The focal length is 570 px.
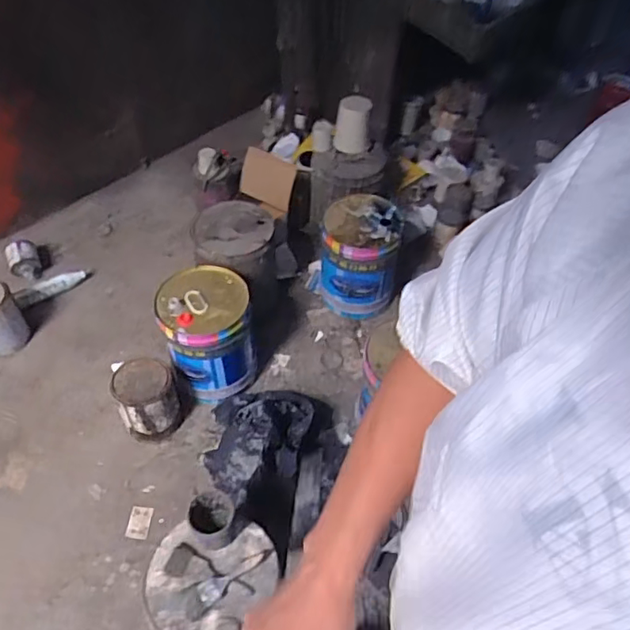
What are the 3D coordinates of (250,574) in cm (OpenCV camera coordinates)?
(-12.4, 50.2, 110.2)

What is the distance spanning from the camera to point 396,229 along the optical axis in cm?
175.2

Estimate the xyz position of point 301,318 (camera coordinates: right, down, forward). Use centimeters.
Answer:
(-4.5, 1.3, 189.0)

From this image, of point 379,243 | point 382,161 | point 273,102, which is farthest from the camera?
point 273,102

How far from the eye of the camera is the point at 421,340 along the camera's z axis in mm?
455

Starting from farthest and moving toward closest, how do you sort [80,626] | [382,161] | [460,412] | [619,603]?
[382,161] → [80,626] → [460,412] → [619,603]

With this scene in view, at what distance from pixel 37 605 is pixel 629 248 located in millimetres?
1531

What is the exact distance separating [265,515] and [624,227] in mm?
1259

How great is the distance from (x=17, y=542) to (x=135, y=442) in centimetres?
36.3

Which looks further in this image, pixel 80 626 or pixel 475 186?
pixel 475 186

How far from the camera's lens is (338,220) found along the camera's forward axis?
1774mm

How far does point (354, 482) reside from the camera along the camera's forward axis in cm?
48.3

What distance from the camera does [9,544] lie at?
142.2 cm

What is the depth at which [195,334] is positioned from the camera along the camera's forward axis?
1488 millimetres

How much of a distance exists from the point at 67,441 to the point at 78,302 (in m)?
0.525

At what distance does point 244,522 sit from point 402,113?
1751mm

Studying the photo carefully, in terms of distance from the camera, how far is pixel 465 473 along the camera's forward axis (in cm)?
33.7

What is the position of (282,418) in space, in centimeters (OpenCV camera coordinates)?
(-8.4, 26.8, 147.2)

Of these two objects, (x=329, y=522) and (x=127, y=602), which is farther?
(x=127, y=602)

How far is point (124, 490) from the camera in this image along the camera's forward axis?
152.3 centimetres

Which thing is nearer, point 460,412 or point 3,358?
point 460,412

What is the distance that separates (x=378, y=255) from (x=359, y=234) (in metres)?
0.091

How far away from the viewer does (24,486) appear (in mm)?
1519
